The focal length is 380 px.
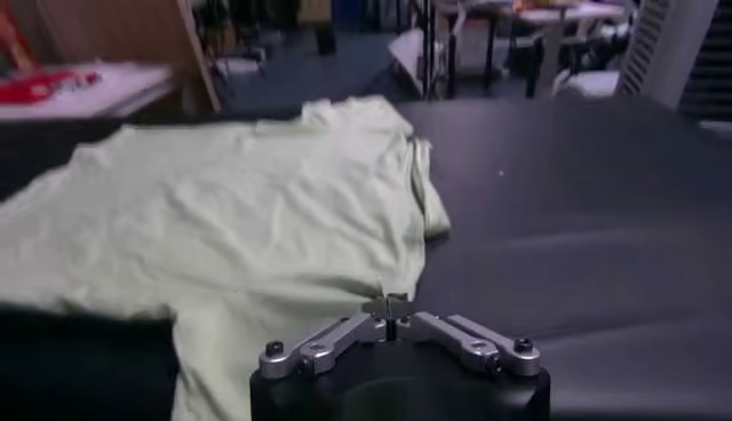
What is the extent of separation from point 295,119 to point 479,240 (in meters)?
0.44

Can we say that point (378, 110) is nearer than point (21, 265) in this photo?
No

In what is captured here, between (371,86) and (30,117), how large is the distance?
10.226ft

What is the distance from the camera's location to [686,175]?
43.2 cm

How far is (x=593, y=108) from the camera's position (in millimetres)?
614

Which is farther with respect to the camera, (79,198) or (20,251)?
(79,198)

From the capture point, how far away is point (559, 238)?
1.184 feet

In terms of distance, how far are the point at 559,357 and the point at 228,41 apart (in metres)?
5.92

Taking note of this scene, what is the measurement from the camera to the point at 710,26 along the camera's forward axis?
90.3 cm

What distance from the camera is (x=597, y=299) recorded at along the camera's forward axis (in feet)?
0.98

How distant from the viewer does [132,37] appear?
145.1 cm

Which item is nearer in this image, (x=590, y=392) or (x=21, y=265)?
(x=590, y=392)

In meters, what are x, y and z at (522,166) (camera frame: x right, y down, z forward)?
(0.196, -0.064, 0.478)

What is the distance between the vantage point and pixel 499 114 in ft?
2.04

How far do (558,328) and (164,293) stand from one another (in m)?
0.32

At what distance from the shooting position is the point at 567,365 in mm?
255

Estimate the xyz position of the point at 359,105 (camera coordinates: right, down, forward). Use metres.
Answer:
(-0.016, -0.207, 0.703)

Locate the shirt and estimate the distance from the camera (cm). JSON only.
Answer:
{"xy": [219, 216], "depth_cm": 41.9}
